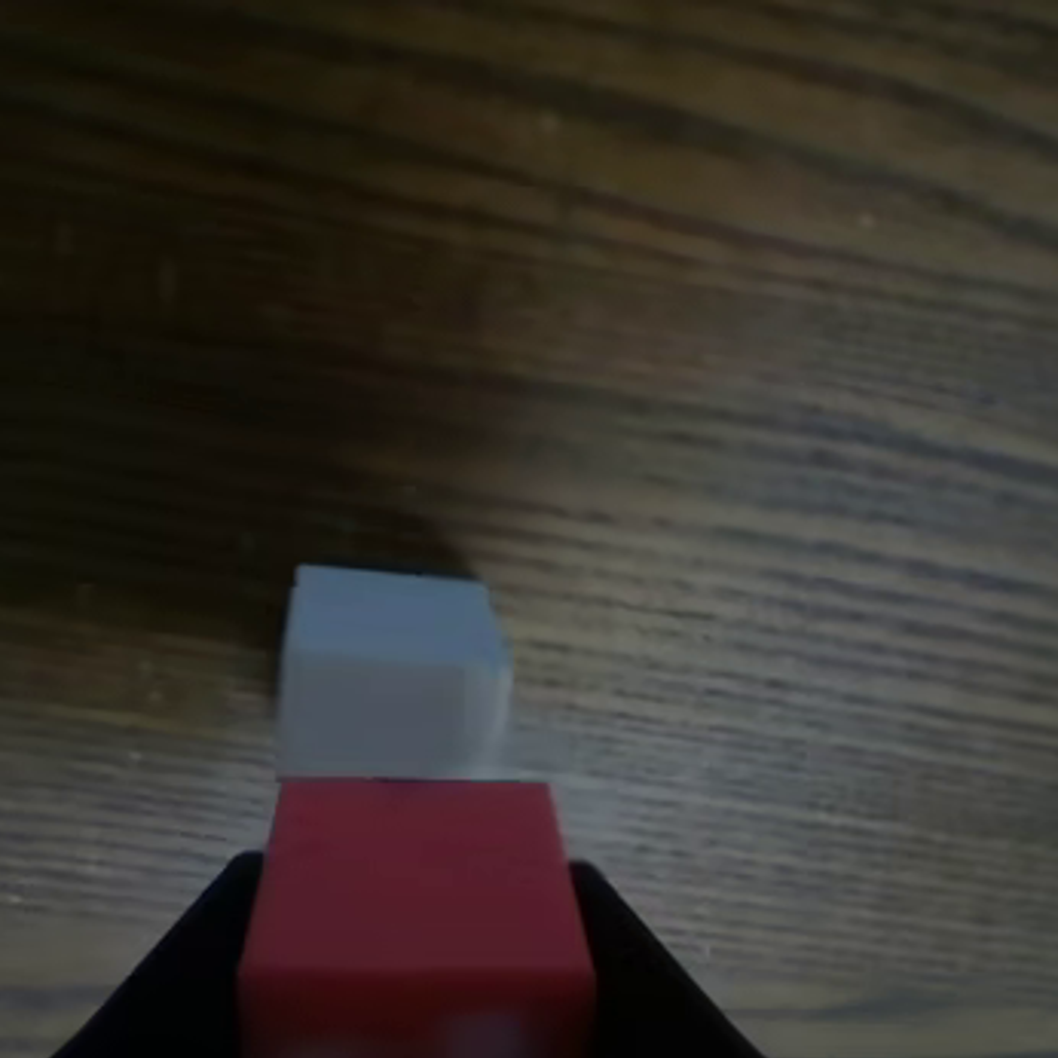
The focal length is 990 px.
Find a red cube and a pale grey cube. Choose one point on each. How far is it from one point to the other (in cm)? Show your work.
Red cube: at (417, 915), depth ≈ 8.2 cm
Pale grey cube: at (395, 674), depth ≈ 11.2 cm
Gap across the image ≈ 1.6 cm
Depth gap = 11.2 - 8.2 = 3.0 cm
Total distance = sqrt(gap across the image^2 + depth gap^2) = sqrt(1.6^2 + 3.0^2) = 3.4 cm
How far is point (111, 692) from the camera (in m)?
0.139
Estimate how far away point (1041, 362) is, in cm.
13.0
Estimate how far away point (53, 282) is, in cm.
12.1
